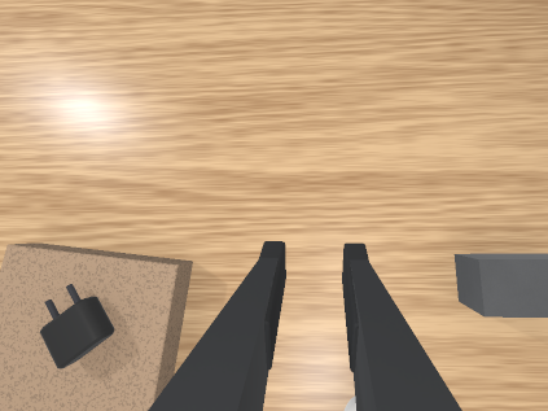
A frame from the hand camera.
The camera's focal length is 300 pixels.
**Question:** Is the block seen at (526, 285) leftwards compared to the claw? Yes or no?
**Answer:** No

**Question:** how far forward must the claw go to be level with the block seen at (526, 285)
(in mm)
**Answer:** The block seen at (526, 285) is 76 mm ahead.

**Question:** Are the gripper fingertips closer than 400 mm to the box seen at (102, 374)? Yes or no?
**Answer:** Yes

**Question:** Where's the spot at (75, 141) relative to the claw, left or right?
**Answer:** Left!

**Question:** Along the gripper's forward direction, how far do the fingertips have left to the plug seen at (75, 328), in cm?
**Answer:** That'd be 6.6 cm.

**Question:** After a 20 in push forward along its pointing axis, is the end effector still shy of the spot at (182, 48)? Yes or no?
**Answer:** No

